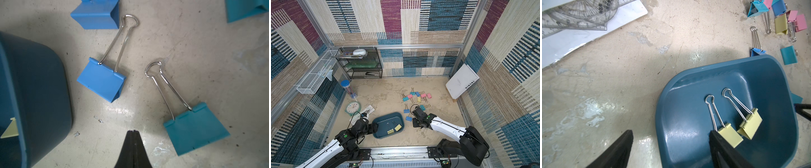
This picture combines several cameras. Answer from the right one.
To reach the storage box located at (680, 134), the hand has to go right.
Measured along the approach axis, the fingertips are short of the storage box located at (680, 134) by 3.8 centimeters.
